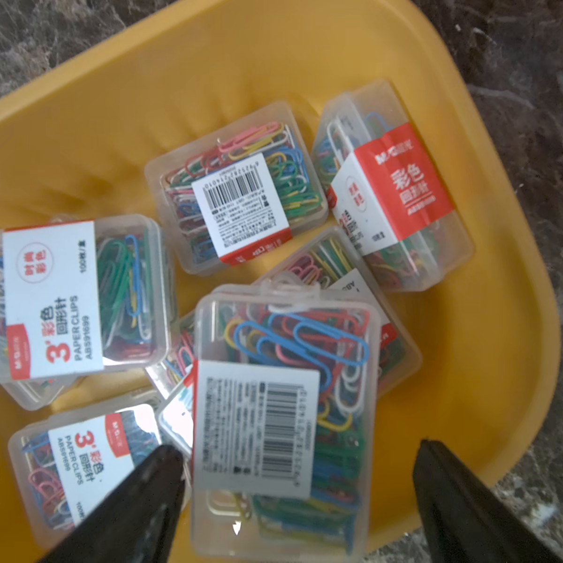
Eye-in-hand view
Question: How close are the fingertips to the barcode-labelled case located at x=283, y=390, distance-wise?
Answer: The barcode-labelled case located at x=283, y=390 lies roughly 28 millimetres from the fingertips.

